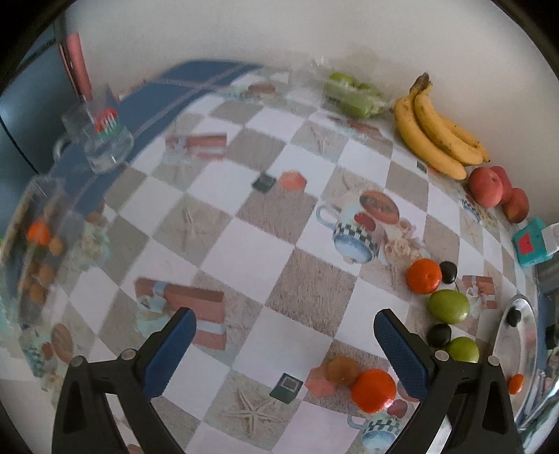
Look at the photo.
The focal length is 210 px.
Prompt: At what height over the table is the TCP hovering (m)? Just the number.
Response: 0.049

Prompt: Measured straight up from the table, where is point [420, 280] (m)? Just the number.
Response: 0.021

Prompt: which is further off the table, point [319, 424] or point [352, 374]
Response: point [352, 374]

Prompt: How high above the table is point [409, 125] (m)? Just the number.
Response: 0.036

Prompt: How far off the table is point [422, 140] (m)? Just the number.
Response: 0.029

